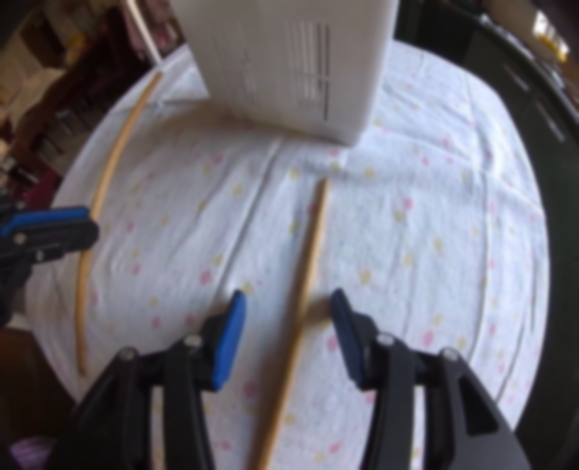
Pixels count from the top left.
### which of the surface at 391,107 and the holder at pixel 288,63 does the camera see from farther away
surface at 391,107

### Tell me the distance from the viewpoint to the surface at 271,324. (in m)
0.124

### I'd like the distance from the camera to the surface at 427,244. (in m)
0.132

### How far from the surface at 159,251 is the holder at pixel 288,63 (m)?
0.151

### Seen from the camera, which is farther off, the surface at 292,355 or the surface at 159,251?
surface at 159,251

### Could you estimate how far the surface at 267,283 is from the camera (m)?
0.132

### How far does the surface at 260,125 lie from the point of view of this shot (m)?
0.176

